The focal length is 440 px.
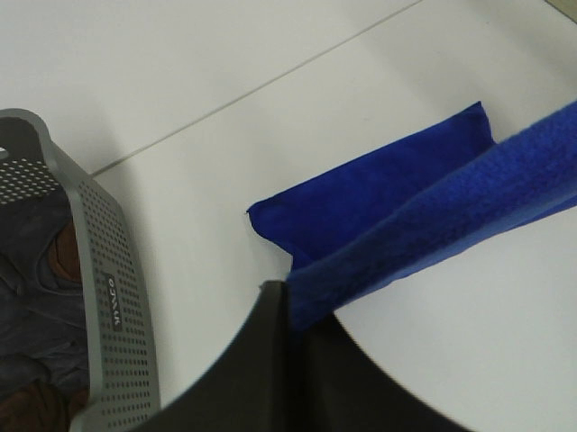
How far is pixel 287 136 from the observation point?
604mm

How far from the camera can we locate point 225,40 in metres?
0.676

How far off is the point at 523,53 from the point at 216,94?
429 millimetres

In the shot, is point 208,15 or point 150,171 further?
point 208,15

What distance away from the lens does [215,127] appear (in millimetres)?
620

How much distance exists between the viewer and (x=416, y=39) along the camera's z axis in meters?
0.644

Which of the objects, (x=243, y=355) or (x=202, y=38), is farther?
(x=202, y=38)

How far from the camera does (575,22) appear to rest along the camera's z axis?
0.628 m

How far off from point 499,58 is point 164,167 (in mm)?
482

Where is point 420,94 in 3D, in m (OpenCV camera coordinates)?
(0.182, -0.138, 0.608)

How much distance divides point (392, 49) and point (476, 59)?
0.115 m

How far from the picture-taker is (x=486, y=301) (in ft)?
1.641

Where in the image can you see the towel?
[433,225]

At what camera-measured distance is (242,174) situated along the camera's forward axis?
1.930ft

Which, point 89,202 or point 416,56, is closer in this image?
point 89,202

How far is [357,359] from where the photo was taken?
8.0 cm

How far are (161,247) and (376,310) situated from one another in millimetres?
272

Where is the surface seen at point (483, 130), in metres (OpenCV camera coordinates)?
(0.249, -0.084, 0.567)
